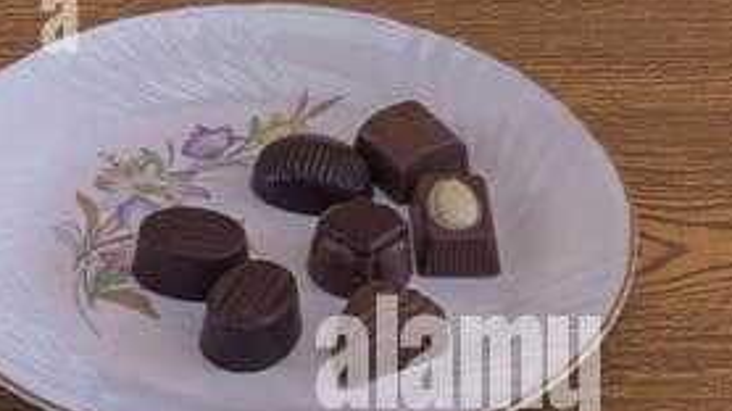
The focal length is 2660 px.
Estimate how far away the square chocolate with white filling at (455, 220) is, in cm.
82.7
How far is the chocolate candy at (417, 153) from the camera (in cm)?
85.0
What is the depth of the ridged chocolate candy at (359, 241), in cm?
81.3
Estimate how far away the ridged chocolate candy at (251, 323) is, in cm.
78.8
